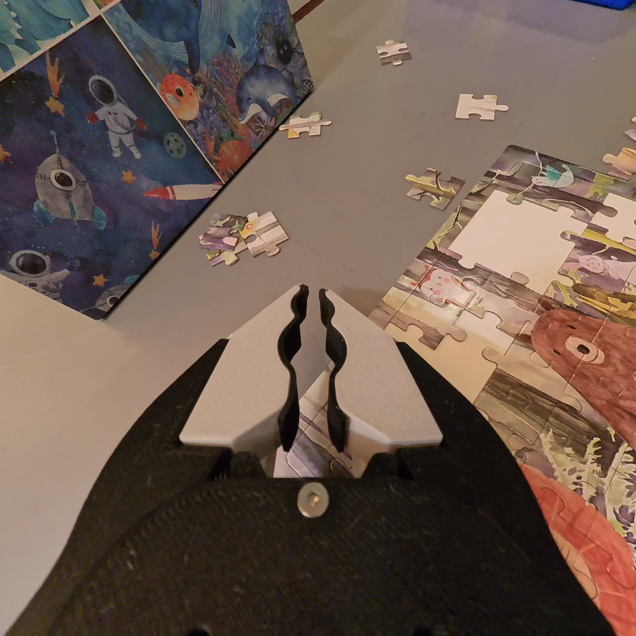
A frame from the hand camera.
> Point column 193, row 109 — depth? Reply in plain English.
The range from the camera to point column 193, row 109 is 20.3 cm.
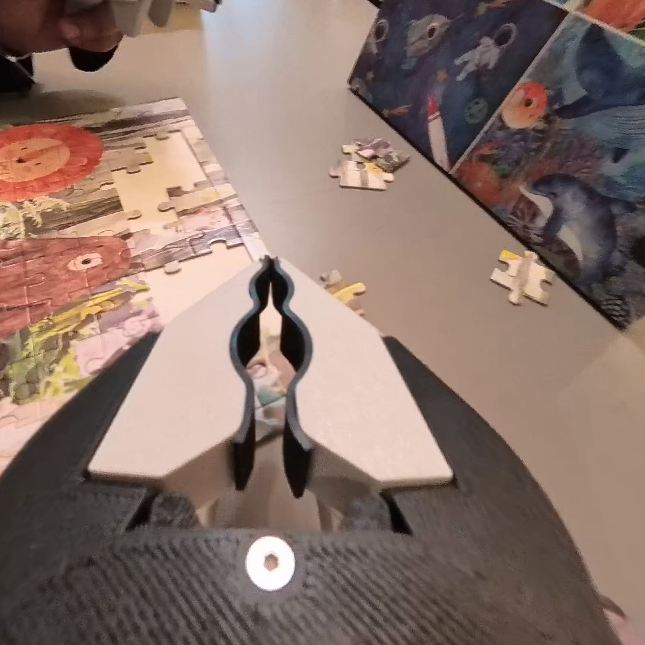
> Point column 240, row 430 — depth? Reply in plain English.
The range from the camera to point column 240, row 430 is 7.2 cm.
